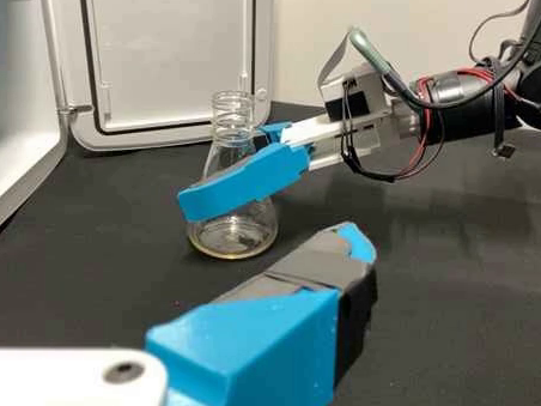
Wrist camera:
From the viewpoint of this photo, point (x=28, y=273) is 17 inches away.
A straight line from point (x=481, y=43) to point (x=134, y=218) would be 22 inches long.
The camera's distance to point (x=338, y=32) is greater than its distance to point (x=134, y=218) by 11 inches.
The range from the camera to point (x=149, y=176) is 24 inches.
The depth of point (x=481, y=43) minus the depth of point (x=113, y=175) comes out to 6 inches.
The distance from the camera to point (x=64, y=84) is 23 inches.
In the real scene, point (x=113, y=175) and point (x=28, y=273) are separated by 8 inches, point to point.
